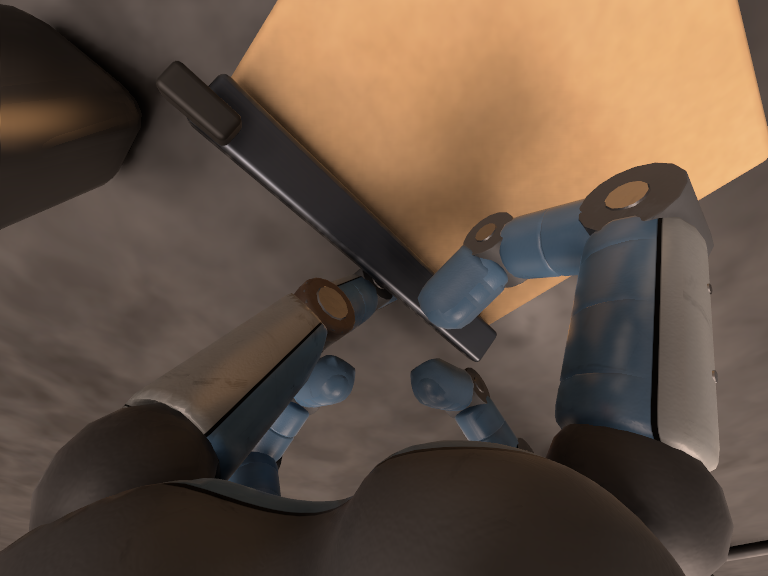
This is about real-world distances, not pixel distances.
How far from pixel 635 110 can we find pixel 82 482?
0.557 feet

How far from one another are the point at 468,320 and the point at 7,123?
144mm

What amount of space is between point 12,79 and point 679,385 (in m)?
0.172

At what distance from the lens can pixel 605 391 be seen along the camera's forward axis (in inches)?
2.04

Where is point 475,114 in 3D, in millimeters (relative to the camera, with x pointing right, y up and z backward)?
(32, 62, -111)

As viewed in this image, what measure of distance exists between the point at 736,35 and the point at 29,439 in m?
0.538

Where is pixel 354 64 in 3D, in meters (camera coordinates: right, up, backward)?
(-0.010, 0.073, -0.102)

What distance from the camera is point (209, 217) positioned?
16.2 cm

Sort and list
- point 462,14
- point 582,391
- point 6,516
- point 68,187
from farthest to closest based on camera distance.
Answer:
1. point 6,516
2. point 68,187
3. point 462,14
4. point 582,391

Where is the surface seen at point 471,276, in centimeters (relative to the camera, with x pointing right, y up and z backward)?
(3.0, 0.4, -10.6)

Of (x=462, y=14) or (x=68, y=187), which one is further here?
(x=68, y=187)

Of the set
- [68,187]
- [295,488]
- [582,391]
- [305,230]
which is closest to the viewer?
[582,391]

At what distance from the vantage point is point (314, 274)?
0.182 m

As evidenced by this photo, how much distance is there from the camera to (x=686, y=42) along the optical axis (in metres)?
0.098

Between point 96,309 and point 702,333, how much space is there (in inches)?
11.03

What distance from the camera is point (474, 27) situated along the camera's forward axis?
0.317 ft

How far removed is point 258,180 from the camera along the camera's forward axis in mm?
109

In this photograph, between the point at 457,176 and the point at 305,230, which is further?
the point at 305,230

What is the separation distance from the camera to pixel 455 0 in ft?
0.305

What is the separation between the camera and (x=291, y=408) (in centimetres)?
15.1

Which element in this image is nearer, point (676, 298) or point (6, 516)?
point (676, 298)

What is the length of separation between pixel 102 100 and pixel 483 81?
0.436 ft

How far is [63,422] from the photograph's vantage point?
27.9 centimetres
